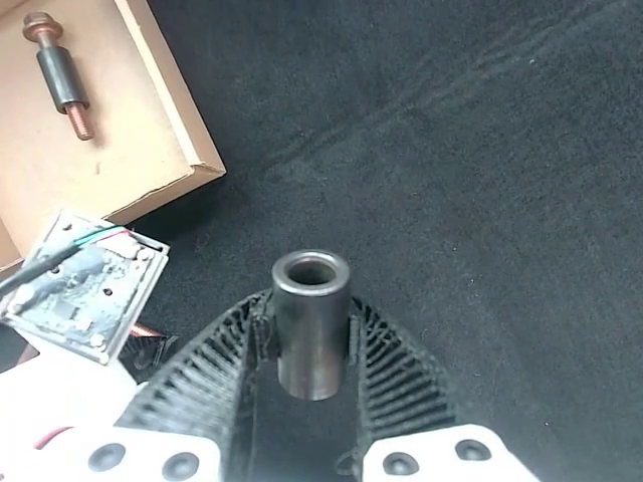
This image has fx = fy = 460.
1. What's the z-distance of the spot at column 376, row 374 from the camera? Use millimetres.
The spot at column 376, row 374 sits about 97mm away.
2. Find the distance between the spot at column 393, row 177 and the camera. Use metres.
The spot at column 393, row 177 sits about 0.253m away.
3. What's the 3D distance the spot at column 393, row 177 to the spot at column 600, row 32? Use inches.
Roughly 4.9in.
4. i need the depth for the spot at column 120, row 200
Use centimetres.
Its depth is about 27.3cm.
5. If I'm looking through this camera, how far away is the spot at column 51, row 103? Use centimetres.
Its depth is about 27.7cm.
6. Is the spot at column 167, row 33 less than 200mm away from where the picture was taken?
No.
